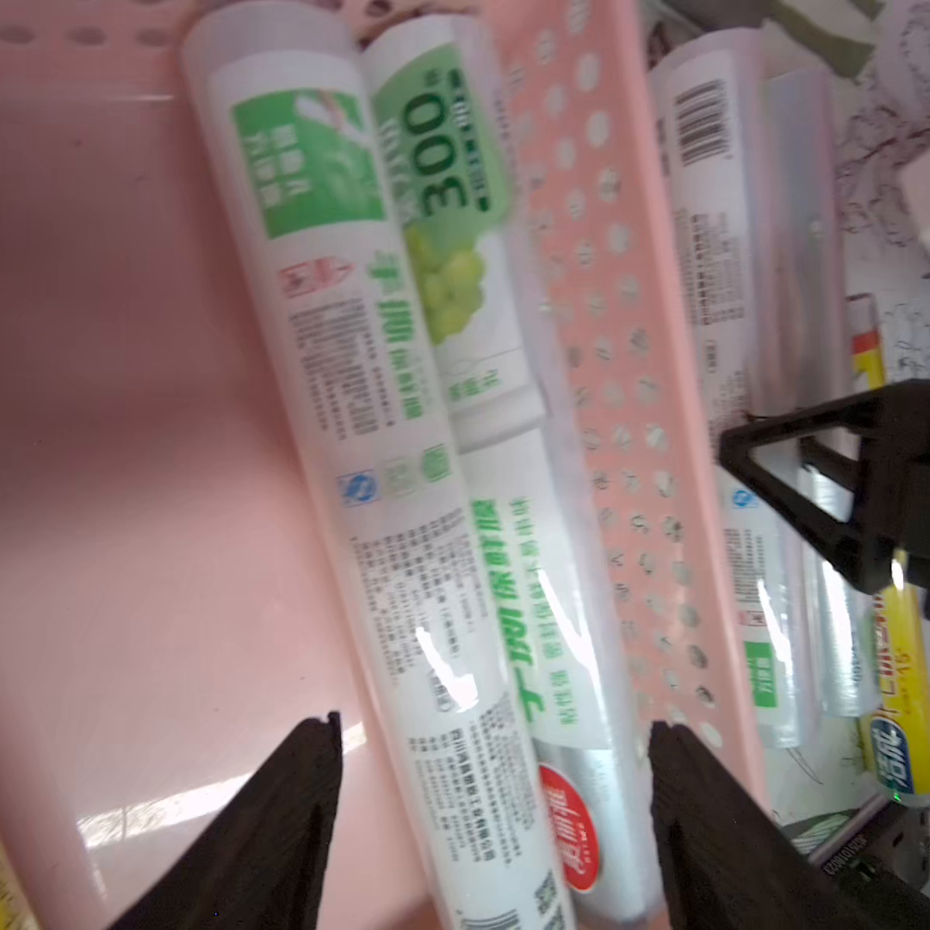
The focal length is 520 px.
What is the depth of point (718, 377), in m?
0.232
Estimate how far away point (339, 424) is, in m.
0.143
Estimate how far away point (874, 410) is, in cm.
17.2
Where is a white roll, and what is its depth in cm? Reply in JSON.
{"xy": [266, 56], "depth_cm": 13.0}
